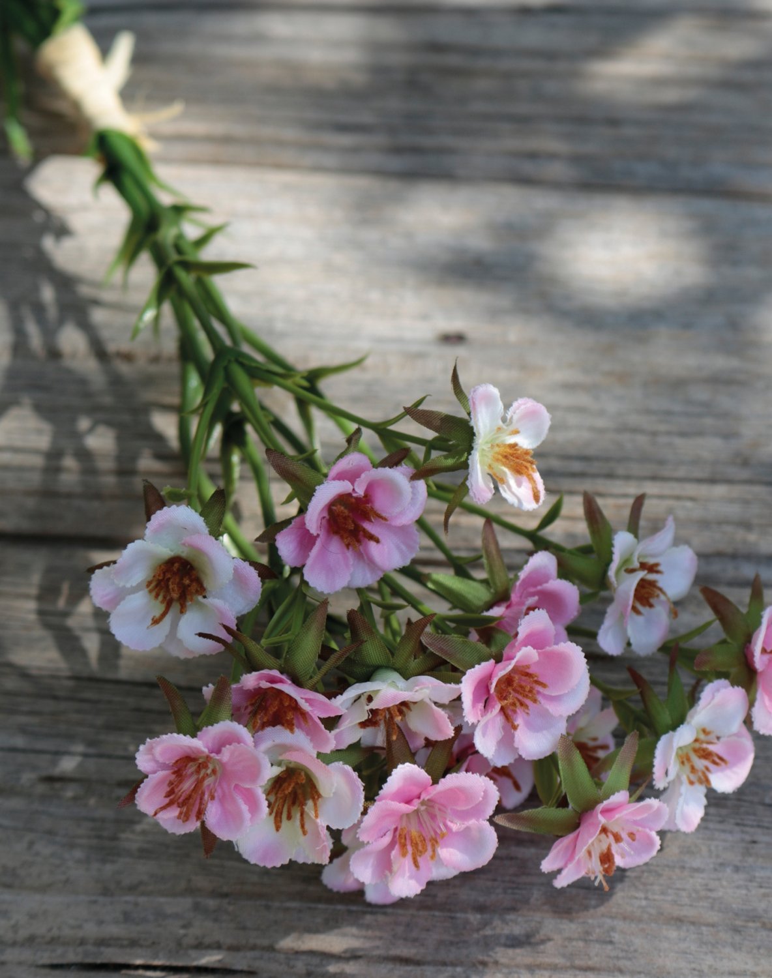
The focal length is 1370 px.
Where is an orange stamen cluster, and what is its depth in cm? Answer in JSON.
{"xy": [291, 797], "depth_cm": 26.7}
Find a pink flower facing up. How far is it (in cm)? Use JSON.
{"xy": [175, 586], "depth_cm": 27.0}
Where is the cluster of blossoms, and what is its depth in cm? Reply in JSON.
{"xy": [433, 676], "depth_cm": 27.4}
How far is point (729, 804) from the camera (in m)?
0.319
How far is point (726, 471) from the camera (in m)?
0.374
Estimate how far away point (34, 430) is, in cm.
39.1
